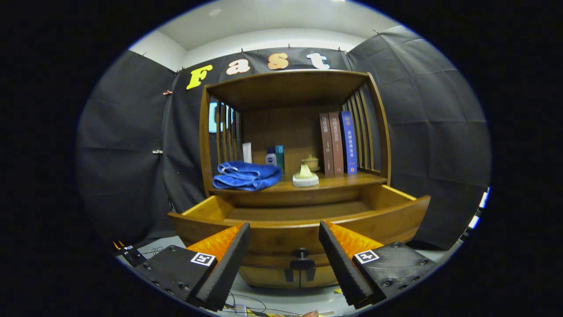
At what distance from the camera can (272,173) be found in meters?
0.445

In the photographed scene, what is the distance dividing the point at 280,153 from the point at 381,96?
3.017ft

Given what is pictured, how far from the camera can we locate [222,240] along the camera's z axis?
97 mm

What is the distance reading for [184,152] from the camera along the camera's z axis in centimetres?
102.9

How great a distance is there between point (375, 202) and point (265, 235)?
35.5cm

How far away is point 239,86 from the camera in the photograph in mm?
384

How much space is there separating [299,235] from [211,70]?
1637 millimetres

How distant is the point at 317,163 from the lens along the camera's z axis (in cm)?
60.3

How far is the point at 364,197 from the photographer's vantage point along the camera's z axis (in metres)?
0.438

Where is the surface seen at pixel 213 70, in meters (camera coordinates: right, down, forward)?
(-0.705, -1.075, 1.001)

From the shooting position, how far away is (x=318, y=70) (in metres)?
0.322

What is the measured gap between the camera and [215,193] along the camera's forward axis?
15.11 inches

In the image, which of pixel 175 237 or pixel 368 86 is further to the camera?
pixel 175 237

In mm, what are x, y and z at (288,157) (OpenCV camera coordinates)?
(17, -38, 694)

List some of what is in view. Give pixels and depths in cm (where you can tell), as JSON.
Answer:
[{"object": "countertop", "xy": [334, 181], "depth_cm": 40.4}, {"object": "lidded cup", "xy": [311, 162], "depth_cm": 59.5}, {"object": "folded blue towel", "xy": [246, 175], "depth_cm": 39.4}, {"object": "cabinet", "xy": [292, 92], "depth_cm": 48.6}, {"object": "drawer knob", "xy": [301, 253]}]

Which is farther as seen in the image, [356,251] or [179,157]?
[179,157]

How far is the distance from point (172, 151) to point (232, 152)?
2.926 ft

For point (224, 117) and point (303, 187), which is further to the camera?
point (224, 117)
